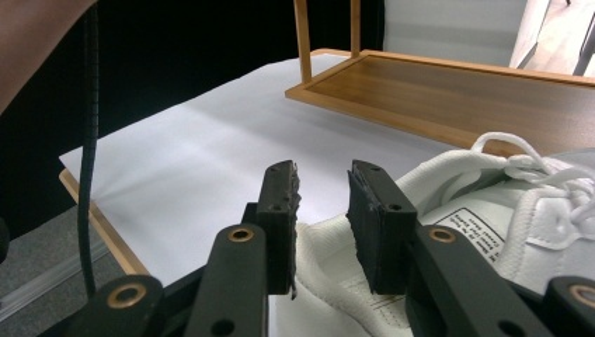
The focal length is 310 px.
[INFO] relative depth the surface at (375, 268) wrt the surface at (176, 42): -107 cm
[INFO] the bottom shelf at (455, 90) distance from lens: 42 cm
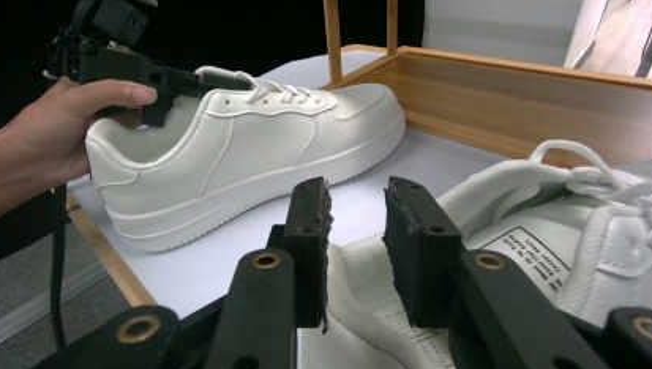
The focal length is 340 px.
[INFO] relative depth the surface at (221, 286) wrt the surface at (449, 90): -19 cm
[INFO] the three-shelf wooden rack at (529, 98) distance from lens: 40 cm
